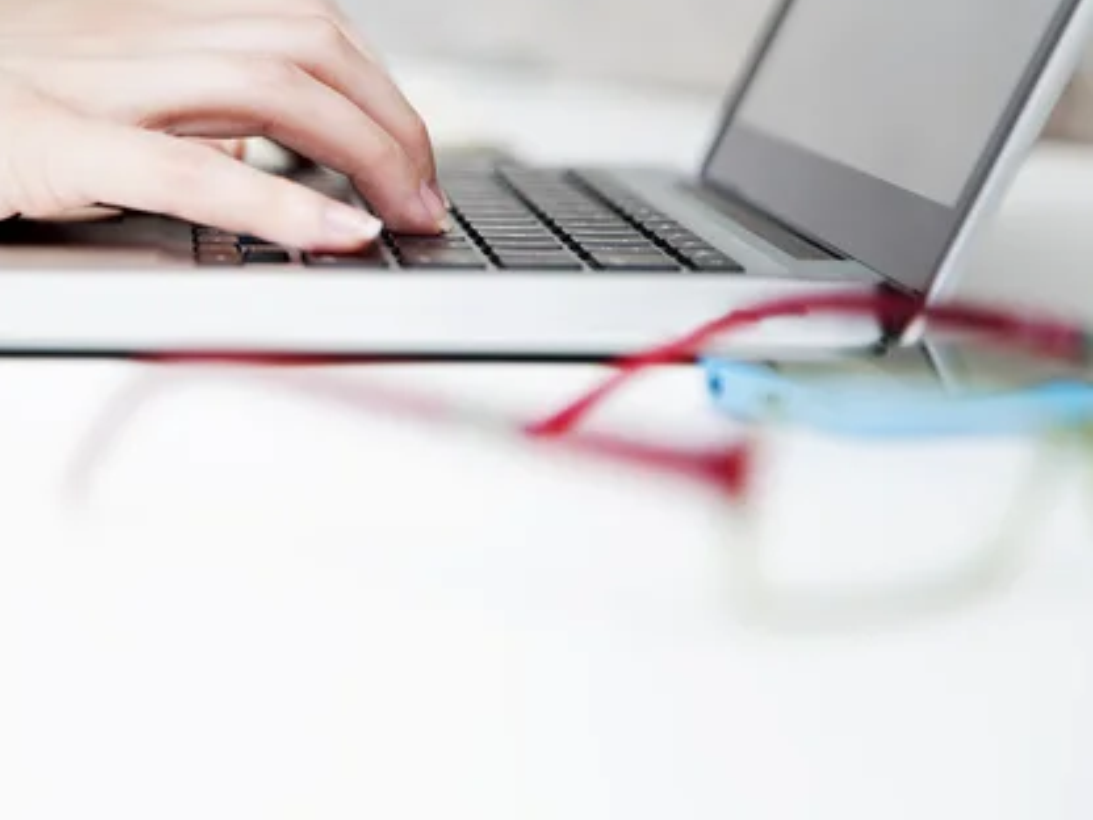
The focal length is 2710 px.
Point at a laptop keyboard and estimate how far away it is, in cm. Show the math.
Pixel: (513, 229)
Opposite edges: (193, 240), (734, 261)
Span in pixels = √((734 - 193)² + (261 - 240)²) = 541 px
Real span ≈ 10.3 cm
Depth = focal length · real span / span in pixels = 2710 · 10.3 / 541 = 51.6 cm
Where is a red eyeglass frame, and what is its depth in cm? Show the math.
Pixel: (681, 348)
Opposite edges: (90, 450), (1083, 340)
Span in pixels = √((1083 - 90)² + (450 - 340)²) = 999 px
Real span ≈ 15.4 cm
Depth = focal length · real span / span in pixels = 2710 · 15.4 / 999 = 41.8 cm
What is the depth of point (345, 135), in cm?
50.2
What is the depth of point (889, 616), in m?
0.364
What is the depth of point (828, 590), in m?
0.370
